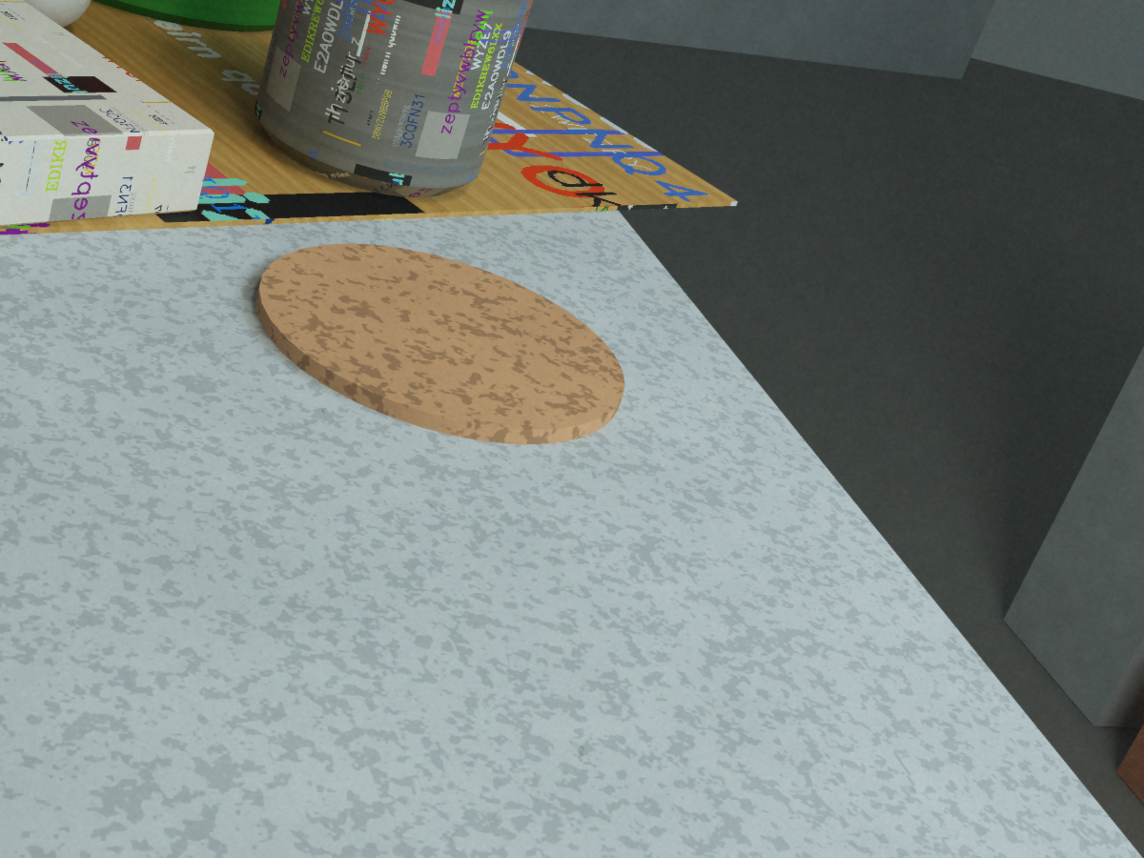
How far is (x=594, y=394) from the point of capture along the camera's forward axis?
1.405 feet

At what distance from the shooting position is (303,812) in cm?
27.1

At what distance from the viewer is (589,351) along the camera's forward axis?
45.0 centimetres

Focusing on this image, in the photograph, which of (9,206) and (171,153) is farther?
(171,153)

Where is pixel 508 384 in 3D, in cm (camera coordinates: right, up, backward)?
(-1.5, 1.1, -41.8)

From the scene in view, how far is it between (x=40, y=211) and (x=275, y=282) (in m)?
0.058

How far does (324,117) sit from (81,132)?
93 millimetres

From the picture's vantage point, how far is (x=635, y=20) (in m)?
4.762

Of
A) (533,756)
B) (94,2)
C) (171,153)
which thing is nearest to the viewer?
(533,756)

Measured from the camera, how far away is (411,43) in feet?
1.581

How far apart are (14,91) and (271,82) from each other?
0.095m

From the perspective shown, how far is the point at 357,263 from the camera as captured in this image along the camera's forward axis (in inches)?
17.82

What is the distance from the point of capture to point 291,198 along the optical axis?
0.484 m

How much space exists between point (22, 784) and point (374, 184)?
0.276m

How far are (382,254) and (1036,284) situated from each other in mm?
3687

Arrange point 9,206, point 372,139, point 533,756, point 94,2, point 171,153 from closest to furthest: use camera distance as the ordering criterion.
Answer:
point 533,756
point 9,206
point 171,153
point 372,139
point 94,2

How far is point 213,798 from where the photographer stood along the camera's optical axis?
267 mm

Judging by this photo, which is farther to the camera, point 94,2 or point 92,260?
point 94,2

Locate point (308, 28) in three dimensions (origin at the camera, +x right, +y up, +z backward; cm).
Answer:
(-7.4, 11.2, -48.9)

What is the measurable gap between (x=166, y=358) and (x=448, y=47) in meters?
0.147

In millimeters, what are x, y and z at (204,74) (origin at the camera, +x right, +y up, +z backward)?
(-116, 112, -551)

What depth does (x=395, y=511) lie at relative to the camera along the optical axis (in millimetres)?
358
